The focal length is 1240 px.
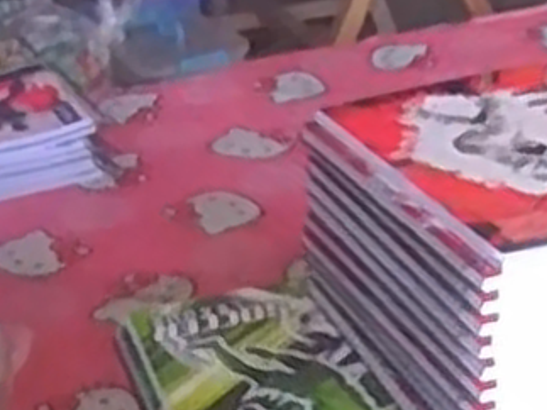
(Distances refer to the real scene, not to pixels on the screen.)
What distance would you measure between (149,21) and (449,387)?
2.274 m

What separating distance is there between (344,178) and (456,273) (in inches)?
4.89

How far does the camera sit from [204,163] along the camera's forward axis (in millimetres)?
1217

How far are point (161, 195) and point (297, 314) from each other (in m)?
0.447

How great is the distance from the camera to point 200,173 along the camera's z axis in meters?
1.198

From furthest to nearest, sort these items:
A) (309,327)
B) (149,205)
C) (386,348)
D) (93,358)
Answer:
(149,205) > (93,358) > (309,327) > (386,348)

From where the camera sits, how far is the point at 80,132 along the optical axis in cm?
118.8

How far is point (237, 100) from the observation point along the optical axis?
4.395 feet

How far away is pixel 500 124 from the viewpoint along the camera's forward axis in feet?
2.221

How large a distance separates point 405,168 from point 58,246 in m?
0.519

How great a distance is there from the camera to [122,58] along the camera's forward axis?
2.725m

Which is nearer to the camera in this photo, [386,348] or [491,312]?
[491,312]

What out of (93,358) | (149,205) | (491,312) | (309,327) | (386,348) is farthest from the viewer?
(149,205)

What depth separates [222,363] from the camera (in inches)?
27.25

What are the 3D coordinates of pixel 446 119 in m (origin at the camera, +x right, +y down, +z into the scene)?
(0.093, -0.046, 0.687)

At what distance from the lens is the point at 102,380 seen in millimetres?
879

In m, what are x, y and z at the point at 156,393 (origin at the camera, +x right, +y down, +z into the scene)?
(-0.064, 0.103, 0.671)

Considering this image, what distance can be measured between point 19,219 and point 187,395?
50.7 cm

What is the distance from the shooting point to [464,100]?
2.308 ft

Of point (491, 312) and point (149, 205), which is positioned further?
point (149, 205)

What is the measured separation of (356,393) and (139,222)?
0.490 m

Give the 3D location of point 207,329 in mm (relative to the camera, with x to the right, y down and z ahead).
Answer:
(-39, 73, 724)

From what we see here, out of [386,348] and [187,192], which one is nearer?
[386,348]
